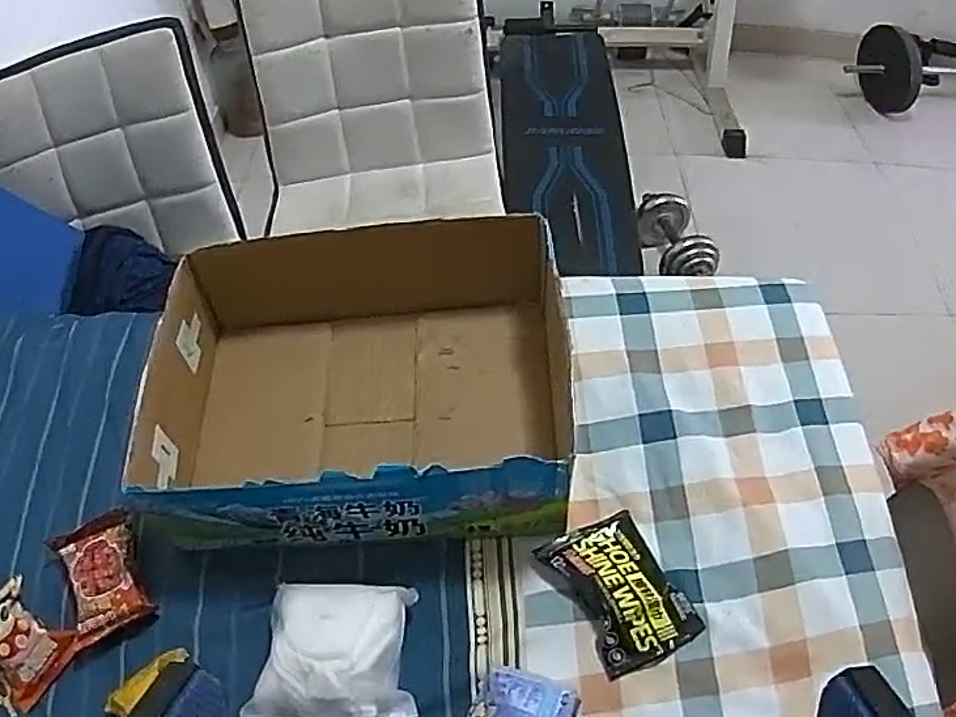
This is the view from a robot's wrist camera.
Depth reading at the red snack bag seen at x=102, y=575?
595mm.
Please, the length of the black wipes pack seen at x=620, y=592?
119mm.
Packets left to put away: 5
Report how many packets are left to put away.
There are 5 packets left to put away.
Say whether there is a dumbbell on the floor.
Yes, there is a dumbbell on the floor.
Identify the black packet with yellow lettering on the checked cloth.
It is a pack of shoe shine wipes.
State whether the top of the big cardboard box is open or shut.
The top of the cardboard box is open.
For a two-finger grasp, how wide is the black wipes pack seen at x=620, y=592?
66mm.
